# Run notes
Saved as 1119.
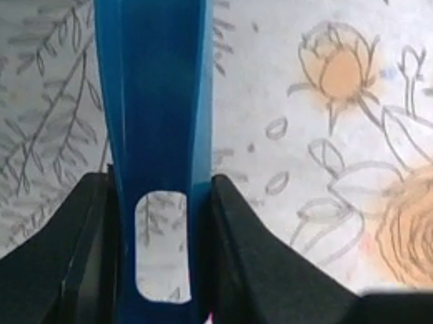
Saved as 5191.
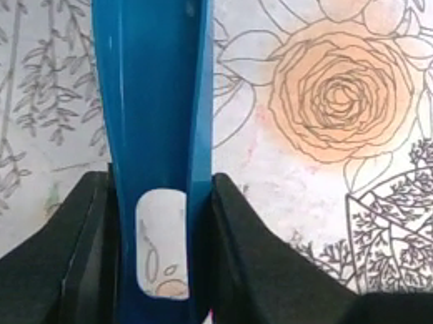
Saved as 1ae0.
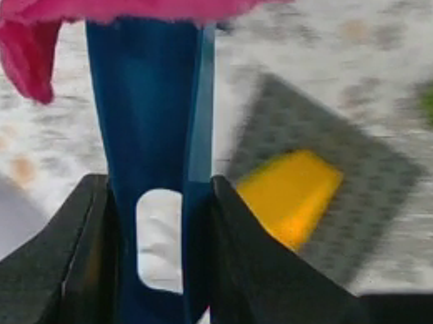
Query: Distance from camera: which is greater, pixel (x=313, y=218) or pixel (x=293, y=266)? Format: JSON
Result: {"estimate": "pixel (x=313, y=218)"}
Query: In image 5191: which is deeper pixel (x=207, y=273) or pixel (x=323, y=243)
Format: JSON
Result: {"estimate": "pixel (x=323, y=243)"}
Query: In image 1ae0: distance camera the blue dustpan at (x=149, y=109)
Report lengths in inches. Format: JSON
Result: {"estimate_in": 4.9}
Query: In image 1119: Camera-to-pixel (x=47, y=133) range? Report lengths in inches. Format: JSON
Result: {"estimate_in": 7.3}
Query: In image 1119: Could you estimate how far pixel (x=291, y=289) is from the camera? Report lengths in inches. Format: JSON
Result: {"estimate_in": 3.4}
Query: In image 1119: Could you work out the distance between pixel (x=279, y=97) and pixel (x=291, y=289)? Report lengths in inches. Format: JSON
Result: {"estimate_in": 3.7}
